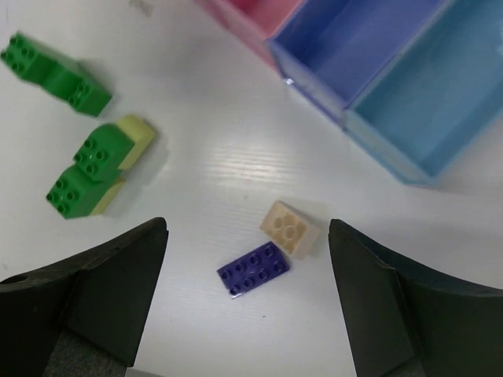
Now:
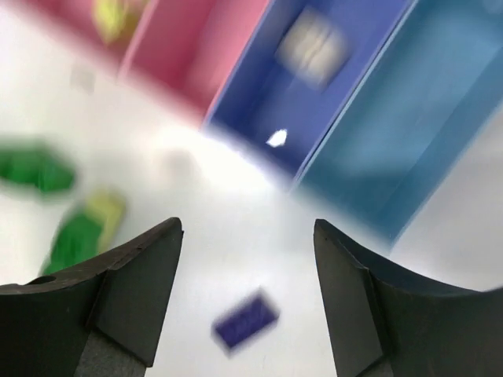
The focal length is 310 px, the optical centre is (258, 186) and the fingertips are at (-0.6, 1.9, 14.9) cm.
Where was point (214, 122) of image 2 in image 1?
[271, 45]
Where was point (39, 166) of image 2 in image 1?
[78, 84]
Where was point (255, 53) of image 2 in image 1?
out of view
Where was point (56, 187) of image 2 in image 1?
[89, 107]
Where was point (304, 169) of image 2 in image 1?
[354, 100]
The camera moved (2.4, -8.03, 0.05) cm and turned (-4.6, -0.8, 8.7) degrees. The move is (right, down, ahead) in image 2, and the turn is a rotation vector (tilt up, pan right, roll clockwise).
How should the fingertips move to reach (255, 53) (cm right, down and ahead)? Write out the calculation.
Same point in image 1: out of view, so can't triangulate
Estimated depth ≈ 21.3 cm
Right of the camera = (x − centre x) × depth / focal length = (255 − 258) × 21.3 / 310 = -0.2 cm
Down from the camera = (y − centre y) × depth / focal length = (53 − 186) × 21.3 / 310 = -9.1 cm
Offset = (right, down, depth) − fingertips = (-0.2, -9.1, 21.3) − (-0.6, 1.9, 14.9) = (0.4, -11.0, 6.4) cm
Between the fingers? no
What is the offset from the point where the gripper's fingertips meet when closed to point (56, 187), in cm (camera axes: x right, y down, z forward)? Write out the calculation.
Same point in image 1: (89, 107)
Lens distortion: small
Without the rotation = (89, 107) rotated by (4.6, 0.8, -8.7) degrees = (79, 108)
Parallax in y = 108 − 187 = -79 px
Pixels from centre = 108 − 186 = -78 px
Depth = (focal length × move down − pixels from centre × move ahead) / parallax = (310 × (-8.03) − (-78) × 0.05) / (-79) = (-2489.3 − (-3.9)) / (-79) = -2485.4 / (-79) = 31.5 cm
Right of the camera ≈ -20.8 cm
Down from the camera ≈ 0.1 cm
Offset = (right, down, depth) − fingertips = (-20.8, 0.1, 31.5) − (-0.6, 1.9, 14.9) = (-20.2, -1.8, 16.6) cm
Between the fingers? no
